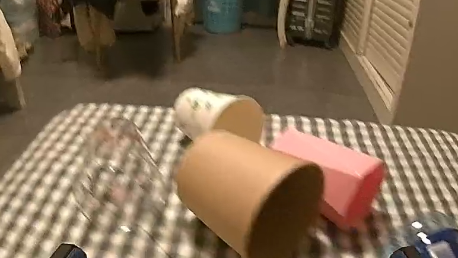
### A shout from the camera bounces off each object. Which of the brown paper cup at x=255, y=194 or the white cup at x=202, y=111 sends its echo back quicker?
the brown paper cup

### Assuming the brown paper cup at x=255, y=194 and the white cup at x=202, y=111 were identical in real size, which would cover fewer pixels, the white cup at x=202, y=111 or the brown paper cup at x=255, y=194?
the white cup

